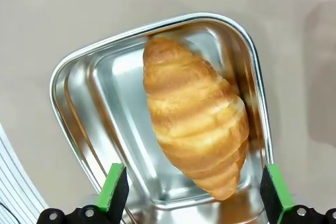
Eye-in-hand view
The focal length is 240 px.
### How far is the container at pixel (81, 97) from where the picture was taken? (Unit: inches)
6.3 in

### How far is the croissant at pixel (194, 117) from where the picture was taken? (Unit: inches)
6.0 in

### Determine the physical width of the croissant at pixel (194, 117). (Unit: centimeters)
6.7 cm

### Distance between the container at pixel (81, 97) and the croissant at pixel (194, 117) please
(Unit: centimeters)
8.3 cm

